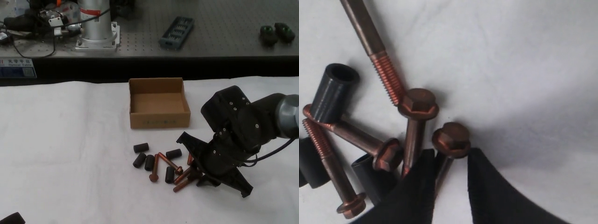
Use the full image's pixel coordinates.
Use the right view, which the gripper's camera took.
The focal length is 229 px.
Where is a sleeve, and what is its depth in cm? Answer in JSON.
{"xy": [334, 89], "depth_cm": 11.6}
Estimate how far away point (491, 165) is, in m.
0.102
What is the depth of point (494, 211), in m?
0.074
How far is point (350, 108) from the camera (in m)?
0.136
